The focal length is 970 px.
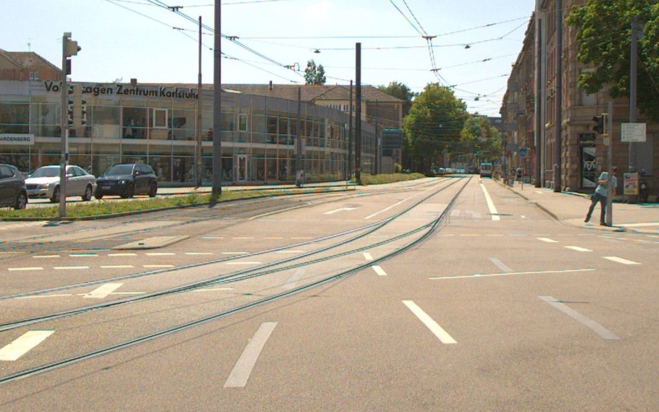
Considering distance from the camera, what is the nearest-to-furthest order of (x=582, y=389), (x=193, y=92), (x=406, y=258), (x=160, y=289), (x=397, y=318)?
(x=582, y=389), (x=397, y=318), (x=160, y=289), (x=406, y=258), (x=193, y=92)

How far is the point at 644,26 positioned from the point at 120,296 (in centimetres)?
4054

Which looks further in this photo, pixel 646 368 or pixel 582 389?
pixel 646 368

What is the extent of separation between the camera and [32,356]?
25.4ft

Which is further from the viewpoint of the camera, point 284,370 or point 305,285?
point 305,285

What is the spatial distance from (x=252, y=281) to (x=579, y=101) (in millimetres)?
48442

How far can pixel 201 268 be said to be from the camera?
1483 centimetres

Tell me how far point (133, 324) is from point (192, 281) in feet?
12.6

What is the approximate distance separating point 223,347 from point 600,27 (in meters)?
45.5

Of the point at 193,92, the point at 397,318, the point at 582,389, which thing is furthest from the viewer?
the point at 193,92

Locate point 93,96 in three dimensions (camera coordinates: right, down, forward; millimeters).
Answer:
(-17185, -7613, 69903)

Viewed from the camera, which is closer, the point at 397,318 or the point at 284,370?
the point at 284,370

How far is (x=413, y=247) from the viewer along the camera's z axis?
64.9 feet

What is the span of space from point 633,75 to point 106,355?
37864 millimetres

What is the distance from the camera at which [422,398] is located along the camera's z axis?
6352 millimetres

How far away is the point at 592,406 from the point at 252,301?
565 cm

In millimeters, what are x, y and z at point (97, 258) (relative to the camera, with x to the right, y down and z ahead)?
(-3870, 835, 16090)

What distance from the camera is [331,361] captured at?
7526 millimetres

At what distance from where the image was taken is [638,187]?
152 ft

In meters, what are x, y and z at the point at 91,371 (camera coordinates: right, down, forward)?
(-1.77, 1.17, 7.20)

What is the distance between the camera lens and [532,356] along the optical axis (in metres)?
7.74

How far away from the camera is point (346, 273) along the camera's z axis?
14.6m

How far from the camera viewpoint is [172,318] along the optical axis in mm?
9753
